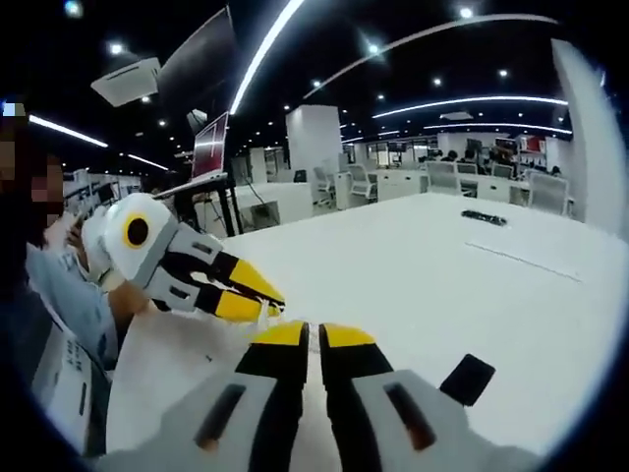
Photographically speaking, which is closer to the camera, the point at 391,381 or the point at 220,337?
the point at 391,381

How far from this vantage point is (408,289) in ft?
0.953

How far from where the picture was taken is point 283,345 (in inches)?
3.89

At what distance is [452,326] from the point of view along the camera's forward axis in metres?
0.195

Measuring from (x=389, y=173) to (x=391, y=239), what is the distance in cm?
278.5

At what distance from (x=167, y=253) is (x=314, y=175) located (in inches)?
188.67

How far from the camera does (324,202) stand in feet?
15.583

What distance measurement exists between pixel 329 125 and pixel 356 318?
17.049ft

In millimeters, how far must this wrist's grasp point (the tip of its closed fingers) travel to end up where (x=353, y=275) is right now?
236

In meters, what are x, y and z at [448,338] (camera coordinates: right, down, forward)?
(0.156, 0.120, 0.181)

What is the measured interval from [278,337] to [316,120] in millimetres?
5202

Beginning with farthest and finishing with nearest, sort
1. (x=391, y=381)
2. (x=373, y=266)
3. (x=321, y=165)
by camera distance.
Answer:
(x=321, y=165)
(x=373, y=266)
(x=391, y=381)

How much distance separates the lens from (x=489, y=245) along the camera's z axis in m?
0.368

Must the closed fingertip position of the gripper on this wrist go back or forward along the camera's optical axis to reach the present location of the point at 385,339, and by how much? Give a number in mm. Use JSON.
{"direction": "forward", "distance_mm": 79}

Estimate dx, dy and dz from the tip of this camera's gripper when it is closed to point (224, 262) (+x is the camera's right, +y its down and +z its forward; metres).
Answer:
(-0.100, -0.028, 0.065)

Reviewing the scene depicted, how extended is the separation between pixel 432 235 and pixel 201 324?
0.541 meters

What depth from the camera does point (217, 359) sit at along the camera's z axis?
0.192 meters

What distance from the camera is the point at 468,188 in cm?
190.1

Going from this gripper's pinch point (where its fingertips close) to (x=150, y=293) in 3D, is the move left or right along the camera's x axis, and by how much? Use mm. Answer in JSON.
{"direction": "left", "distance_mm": 161}

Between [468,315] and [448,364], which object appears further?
[468,315]

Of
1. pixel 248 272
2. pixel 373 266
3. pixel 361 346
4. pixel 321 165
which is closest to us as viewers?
pixel 361 346

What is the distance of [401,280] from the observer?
316 millimetres

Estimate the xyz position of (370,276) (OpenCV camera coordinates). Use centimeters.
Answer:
(9.8, 7.2, 34.4)

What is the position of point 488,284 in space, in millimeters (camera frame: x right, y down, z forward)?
(292, 83, 246)

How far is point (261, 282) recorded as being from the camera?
0.203 m

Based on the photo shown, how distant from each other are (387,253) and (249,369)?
393 mm
